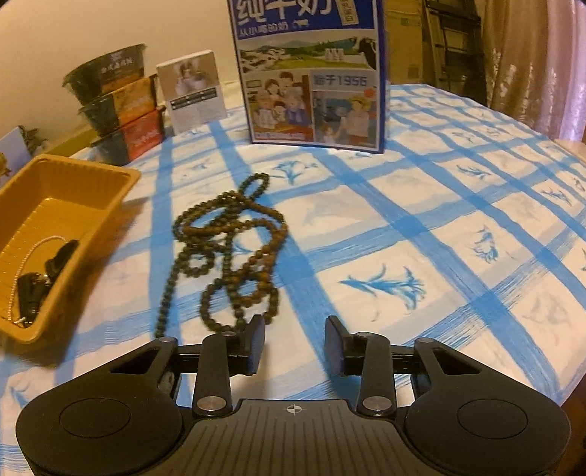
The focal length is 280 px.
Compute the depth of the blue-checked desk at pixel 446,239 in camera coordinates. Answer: About 23.9 centimeters.
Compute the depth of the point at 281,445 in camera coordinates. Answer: About 4.2 centimeters.
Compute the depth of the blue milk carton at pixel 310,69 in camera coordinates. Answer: About 35.2 centimeters.
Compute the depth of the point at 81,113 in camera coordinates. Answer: About 44.4 centimeters.
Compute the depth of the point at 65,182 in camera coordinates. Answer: About 32.4 centimeters.
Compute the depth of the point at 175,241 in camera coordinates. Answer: About 28.5 centimeters.
